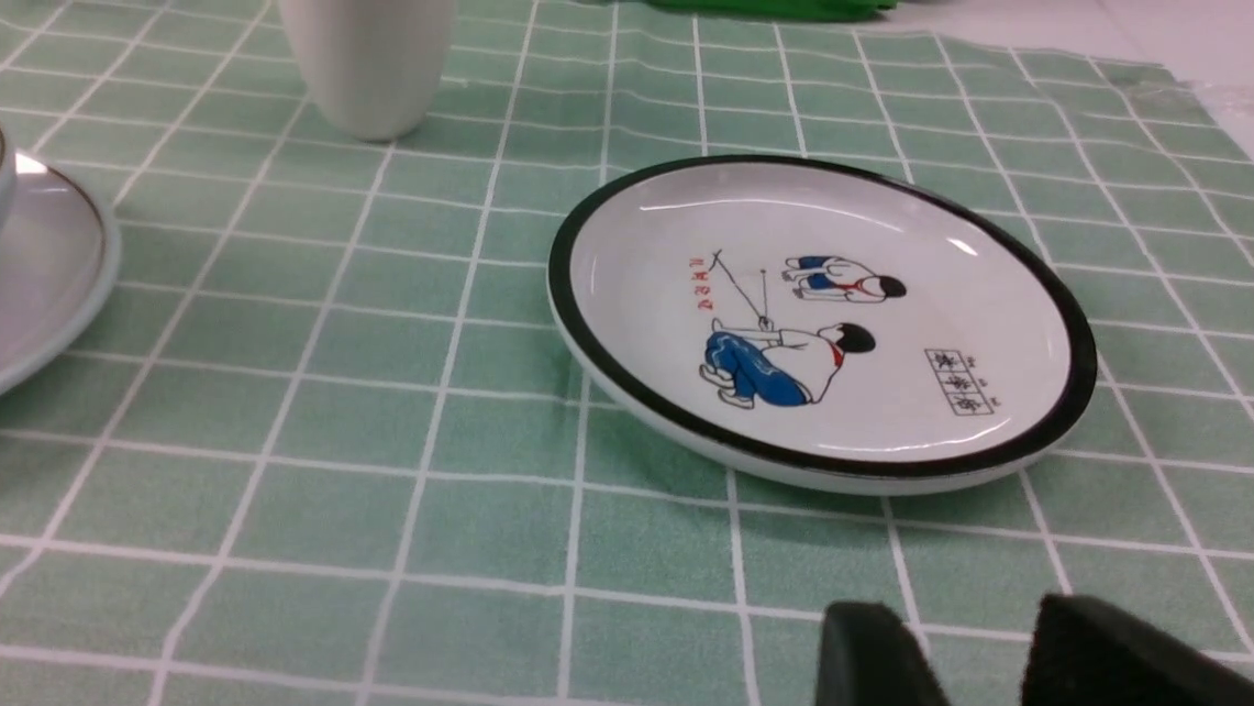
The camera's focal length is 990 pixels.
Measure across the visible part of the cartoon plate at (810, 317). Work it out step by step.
Real span ≈ 18.5 cm
Edges: (551, 258), (1090, 393)
Span in the image = sqrt((1090 - 551)^2 + (393 - 258)^2) = 556 px
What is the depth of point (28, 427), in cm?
30.3
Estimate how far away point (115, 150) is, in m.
0.427
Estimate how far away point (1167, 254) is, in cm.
44.1
